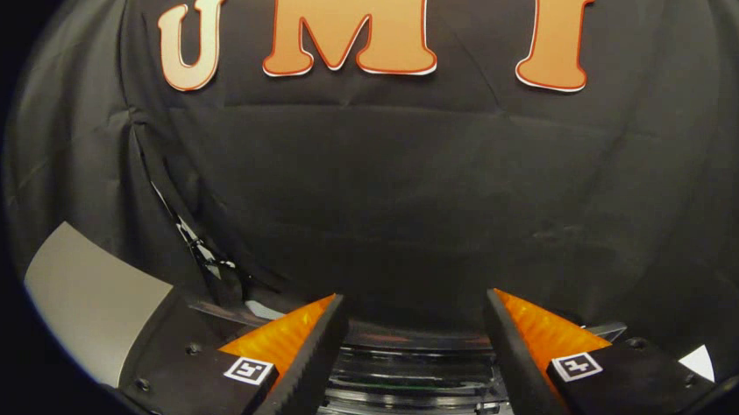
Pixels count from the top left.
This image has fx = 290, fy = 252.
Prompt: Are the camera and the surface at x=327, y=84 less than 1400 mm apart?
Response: Yes

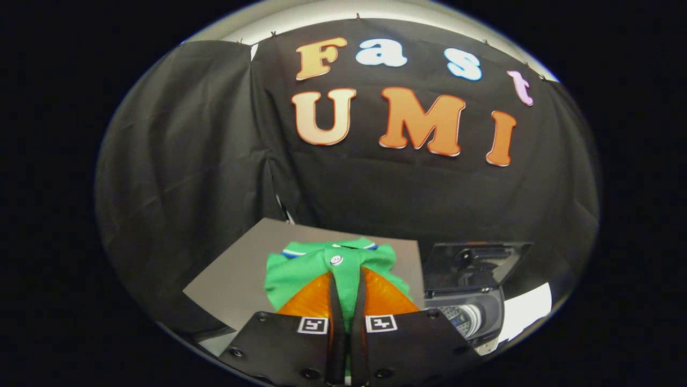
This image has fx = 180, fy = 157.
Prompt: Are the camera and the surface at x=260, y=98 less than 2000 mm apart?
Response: Yes

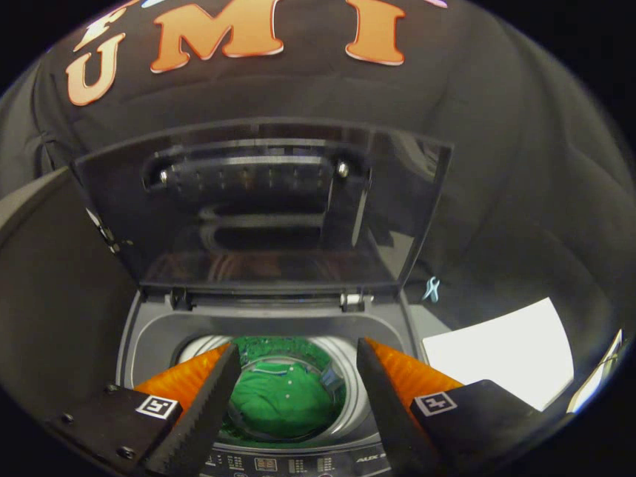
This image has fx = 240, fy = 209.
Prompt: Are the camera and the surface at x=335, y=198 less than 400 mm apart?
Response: Yes

